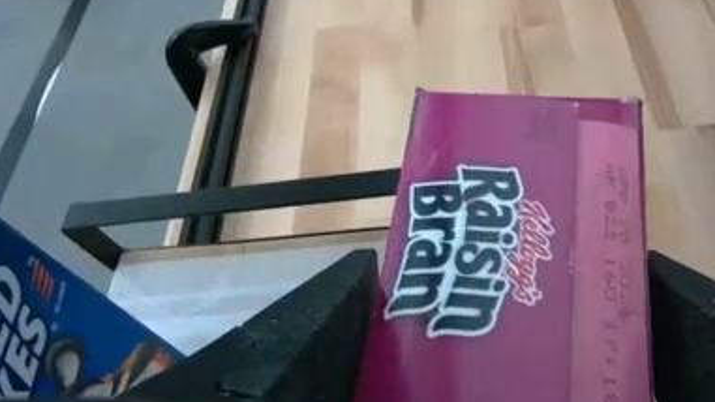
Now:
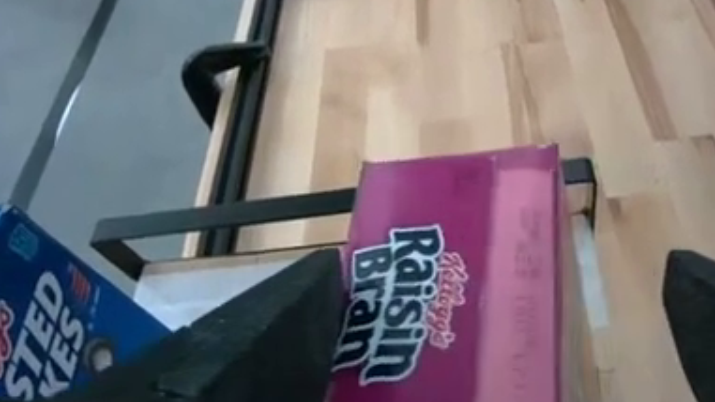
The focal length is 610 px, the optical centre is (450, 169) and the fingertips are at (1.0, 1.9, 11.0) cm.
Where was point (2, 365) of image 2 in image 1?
out of view
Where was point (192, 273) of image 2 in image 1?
[174, 262]
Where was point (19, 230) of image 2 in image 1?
out of view
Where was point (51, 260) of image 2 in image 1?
[7, 252]
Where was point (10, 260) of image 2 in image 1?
out of view
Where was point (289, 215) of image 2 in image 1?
[279, 202]
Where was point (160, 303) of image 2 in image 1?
[139, 295]
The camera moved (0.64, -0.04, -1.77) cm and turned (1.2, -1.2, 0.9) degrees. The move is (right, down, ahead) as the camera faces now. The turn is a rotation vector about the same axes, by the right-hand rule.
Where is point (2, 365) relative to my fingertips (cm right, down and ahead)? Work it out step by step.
In image 1: out of view, so can't triangulate
Depth by eye ≈ 13.0 cm
Right of the camera ≈ -9.7 cm
Down from the camera ≈ 4.2 cm
Offset = (right, down, depth) - fingertips = (-9.7, 4.2, 13.0) - (1.0, 1.9, 11.0) = (-10.7, 2.3, 2.0) cm
If I closed now, would that point be between the fingertips? no
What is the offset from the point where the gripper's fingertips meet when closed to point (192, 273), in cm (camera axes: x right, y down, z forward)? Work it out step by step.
In image 1: (174, 262)
Lens distortion: small
Corrected for the turn = (174, 262) rotated by (-1.2, 1.2, -0.9) degrees = (190, 278)
Disparity in y = 278 - 273 = 5 px, too small to triangulate
Depth by eye ≈ 26.2 cm
Right of the camera = (x - centre x) * depth / focal length = (192 - 450) * 26.2 / 610 = -11.1 cm
Down from the camera = (y - centre y) * depth / focal length = (273 - 169) * 26.2 / 610 = 4.5 cm
Offset = (right, down, depth) - fingertips = (-11.1, 4.5, 26.2) - (1.0, 1.9, 11.0) = (-12.1, 2.6, 15.2) cm
If I closed now, would that point be between the fingertips? no
